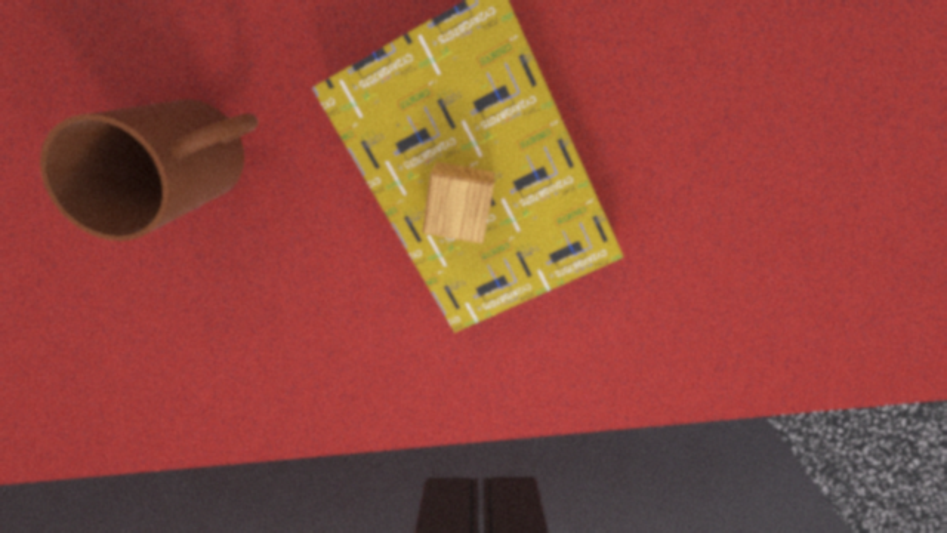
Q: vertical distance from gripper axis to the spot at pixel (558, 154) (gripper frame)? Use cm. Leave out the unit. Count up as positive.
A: 2.6
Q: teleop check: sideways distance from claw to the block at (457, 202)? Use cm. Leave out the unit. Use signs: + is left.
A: 1.1
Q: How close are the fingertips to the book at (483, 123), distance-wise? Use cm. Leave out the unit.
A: 27.2
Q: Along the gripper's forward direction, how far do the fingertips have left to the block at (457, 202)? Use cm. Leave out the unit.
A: 23.1
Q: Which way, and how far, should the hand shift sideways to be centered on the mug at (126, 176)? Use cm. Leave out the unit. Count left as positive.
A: 23.1
